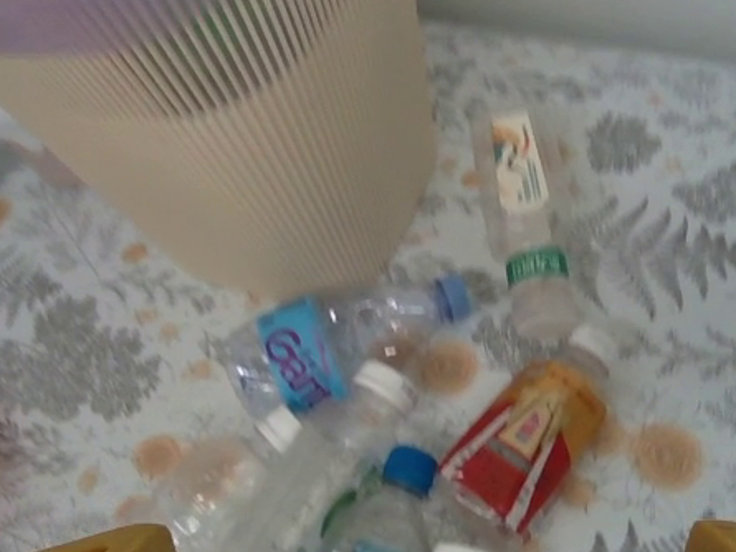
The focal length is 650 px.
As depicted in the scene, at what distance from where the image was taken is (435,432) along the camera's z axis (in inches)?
16.15

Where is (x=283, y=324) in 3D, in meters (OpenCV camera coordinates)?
(-0.052, 0.031, 0.417)

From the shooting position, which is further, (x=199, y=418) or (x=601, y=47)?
(x=601, y=47)

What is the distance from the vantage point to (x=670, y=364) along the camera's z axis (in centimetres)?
39.3

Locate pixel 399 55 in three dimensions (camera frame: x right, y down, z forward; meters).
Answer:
(0.020, -0.131, 0.398)

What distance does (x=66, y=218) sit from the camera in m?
0.61

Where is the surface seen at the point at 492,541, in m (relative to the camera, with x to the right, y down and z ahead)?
(0.072, 0.154, 0.363)

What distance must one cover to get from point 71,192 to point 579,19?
0.50 m

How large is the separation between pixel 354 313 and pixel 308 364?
50mm

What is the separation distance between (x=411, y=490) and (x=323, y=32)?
0.806 ft

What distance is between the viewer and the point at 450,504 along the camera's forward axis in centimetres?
37.8

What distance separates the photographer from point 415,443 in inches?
16.10

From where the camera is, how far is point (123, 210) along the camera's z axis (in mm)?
454

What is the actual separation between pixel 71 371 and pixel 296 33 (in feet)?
1.10

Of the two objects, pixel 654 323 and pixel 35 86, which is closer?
pixel 35 86

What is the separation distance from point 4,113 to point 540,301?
1.538 ft

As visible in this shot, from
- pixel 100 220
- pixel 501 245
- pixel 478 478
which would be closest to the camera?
pixel 478 478

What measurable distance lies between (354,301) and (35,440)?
258mm

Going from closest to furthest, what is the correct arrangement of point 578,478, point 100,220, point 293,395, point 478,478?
1. point 478,478
2. point 578,478
3. point 293,395
4. point 100,220

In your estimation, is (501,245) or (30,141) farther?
(30,141)

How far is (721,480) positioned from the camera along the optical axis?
347 mm

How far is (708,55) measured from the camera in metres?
0.57

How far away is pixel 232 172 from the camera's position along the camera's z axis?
0.36 meters
